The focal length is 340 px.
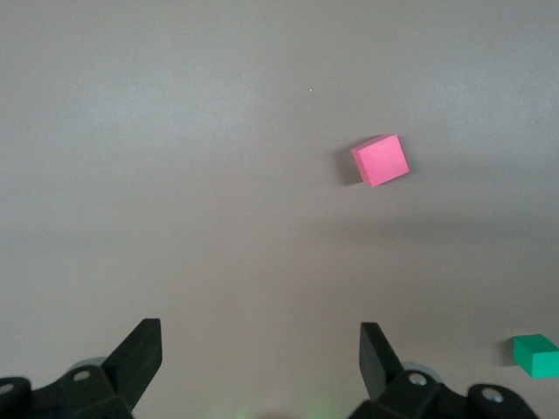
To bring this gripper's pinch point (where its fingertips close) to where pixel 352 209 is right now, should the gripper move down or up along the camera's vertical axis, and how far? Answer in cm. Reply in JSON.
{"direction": "up", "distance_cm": 6.9}

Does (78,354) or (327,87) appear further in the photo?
(78,354)

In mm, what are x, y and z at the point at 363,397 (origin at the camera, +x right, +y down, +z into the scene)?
(158, 358, 651)

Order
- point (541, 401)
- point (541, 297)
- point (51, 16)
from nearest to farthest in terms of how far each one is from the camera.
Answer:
point (51, 16)
point (541, 297)
point (541, 401)

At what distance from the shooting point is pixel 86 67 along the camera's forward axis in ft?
1.739

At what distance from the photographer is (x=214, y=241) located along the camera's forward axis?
0.588m

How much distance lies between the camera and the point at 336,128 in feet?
1.775

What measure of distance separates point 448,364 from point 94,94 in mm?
781

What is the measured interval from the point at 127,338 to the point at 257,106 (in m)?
0.461

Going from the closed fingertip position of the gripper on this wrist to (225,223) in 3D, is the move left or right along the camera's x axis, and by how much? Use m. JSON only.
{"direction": "left", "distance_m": 0.086}

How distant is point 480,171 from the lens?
551 millimetres

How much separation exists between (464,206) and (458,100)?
0.563ft

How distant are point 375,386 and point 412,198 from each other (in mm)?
481

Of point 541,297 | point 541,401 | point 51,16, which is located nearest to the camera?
point 51,16

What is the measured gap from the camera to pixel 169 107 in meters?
0.540

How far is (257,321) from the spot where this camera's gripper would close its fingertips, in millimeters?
477

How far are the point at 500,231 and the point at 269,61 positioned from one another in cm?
47.7

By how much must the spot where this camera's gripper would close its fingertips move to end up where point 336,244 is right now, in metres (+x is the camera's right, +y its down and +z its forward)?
(0.104, -0.008, 0.420)

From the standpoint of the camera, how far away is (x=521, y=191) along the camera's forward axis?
55.7 cm

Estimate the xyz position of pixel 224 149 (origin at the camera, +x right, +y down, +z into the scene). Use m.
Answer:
(-0.094, -0.104, 0.553)

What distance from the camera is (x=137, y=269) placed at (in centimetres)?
60.4

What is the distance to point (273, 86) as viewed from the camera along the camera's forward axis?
1.736ft

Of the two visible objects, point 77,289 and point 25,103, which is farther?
point 77,289

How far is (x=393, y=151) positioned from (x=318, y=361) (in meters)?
0.409

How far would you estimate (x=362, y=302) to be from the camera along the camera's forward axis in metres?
0.607

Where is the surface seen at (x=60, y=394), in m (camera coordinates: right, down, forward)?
(-0.065, 0.053, 0.099)

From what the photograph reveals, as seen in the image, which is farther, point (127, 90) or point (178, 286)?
point (178, 286)
